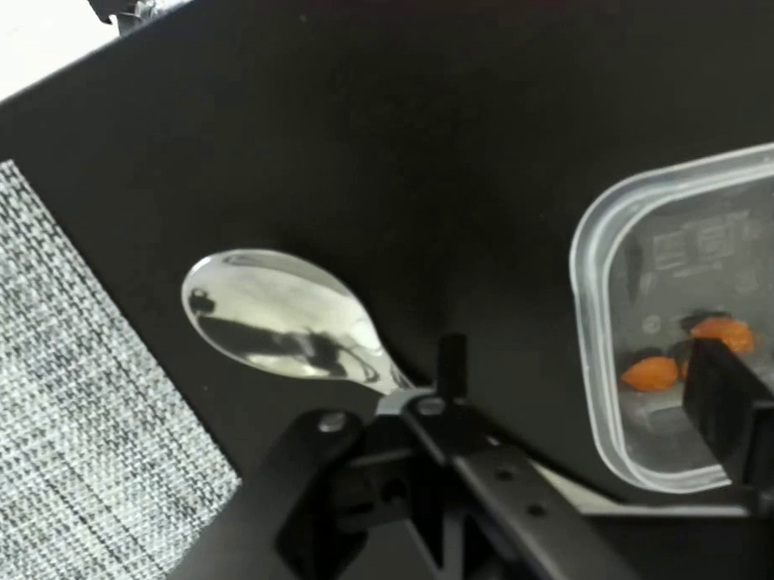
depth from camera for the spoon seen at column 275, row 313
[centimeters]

16.1

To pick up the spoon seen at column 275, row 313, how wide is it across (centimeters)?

3.2

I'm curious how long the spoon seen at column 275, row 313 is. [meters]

0.052

